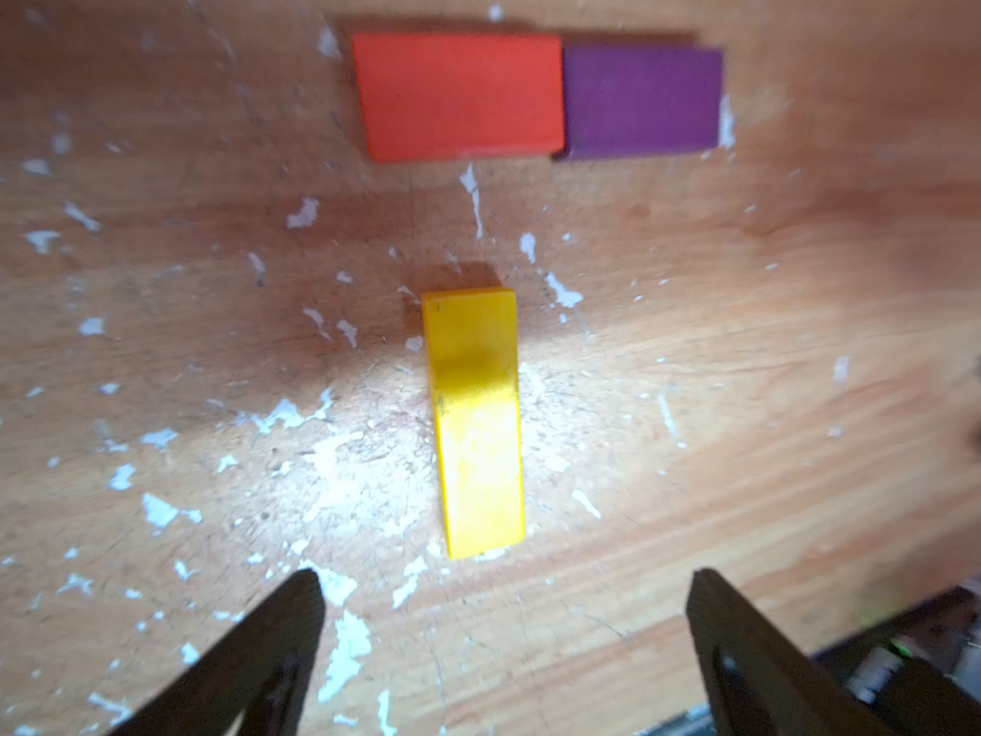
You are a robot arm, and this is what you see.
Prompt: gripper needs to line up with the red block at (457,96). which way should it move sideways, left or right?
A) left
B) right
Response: A) left

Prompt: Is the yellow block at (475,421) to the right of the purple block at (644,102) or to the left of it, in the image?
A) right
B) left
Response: B) left

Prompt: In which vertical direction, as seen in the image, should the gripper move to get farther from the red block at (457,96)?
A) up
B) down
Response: B) down

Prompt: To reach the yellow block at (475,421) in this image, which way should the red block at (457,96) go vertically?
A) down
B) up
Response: A) down

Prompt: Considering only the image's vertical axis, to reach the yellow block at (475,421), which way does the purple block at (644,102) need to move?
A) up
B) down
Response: B) down

